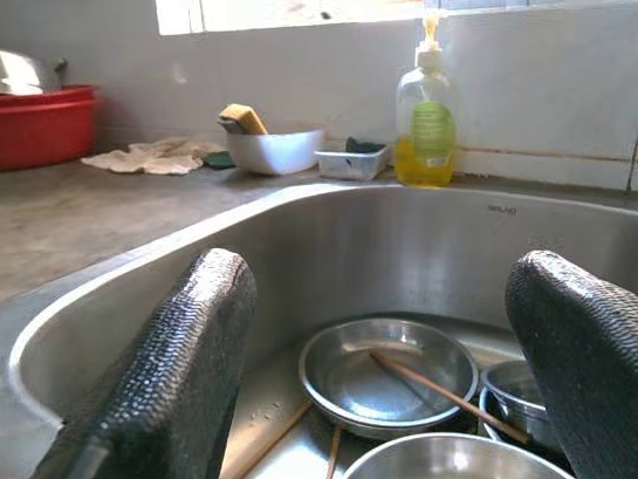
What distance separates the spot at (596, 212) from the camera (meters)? around 0.457 m
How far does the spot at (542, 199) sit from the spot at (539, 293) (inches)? around 17.7 in
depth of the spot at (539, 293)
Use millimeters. around 87 mm
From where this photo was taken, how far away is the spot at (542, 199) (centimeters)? around 48.9 cm
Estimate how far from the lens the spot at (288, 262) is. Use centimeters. around 51.7 cm
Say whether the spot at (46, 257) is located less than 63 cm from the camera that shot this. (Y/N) Y
